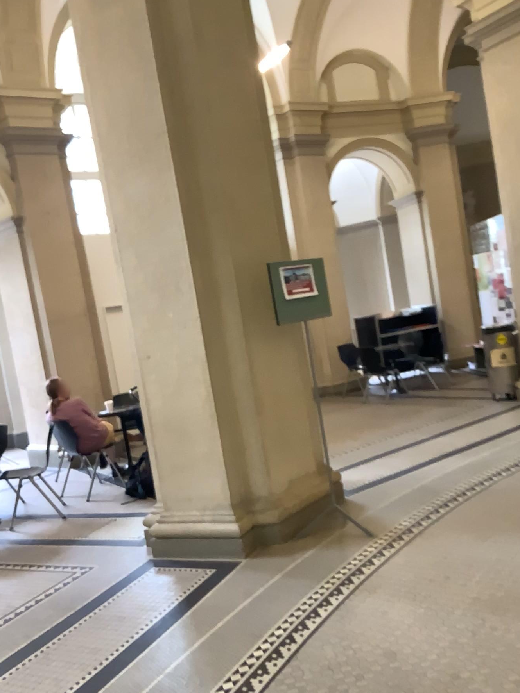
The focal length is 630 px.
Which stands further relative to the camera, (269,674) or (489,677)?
(269,674)

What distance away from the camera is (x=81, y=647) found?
3.10m

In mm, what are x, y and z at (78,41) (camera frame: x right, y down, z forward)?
(-1199, -2018, 4206)

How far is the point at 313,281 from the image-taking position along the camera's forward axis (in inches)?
166

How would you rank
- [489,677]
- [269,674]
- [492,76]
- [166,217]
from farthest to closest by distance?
[166,217] > [269,674] > [489,677] > [492,76]

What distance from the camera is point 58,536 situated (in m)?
4.91

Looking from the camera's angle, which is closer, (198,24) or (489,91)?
(489,91)

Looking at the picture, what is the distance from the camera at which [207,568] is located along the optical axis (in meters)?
3.87

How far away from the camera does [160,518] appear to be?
4.19 meters

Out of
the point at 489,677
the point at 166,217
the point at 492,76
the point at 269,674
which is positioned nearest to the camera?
the point at 492,76

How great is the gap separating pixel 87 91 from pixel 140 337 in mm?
1691

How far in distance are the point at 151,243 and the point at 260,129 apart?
118 centimetres

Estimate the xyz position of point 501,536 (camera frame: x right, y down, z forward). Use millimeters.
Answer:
(1386, 1095, 3605)

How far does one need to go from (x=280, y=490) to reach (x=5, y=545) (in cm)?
222

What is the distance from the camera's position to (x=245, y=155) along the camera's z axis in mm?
4329

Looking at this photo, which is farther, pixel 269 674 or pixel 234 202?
pixel 234 202

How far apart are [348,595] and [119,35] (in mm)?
3567

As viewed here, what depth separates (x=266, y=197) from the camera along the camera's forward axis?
448cm

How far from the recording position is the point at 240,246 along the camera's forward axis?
4.20 metres

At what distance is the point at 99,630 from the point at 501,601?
2.01 metres

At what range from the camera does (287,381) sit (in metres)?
4.38

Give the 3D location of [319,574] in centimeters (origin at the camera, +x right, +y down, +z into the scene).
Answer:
(33, 128, 351)

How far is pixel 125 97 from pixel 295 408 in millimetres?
2323
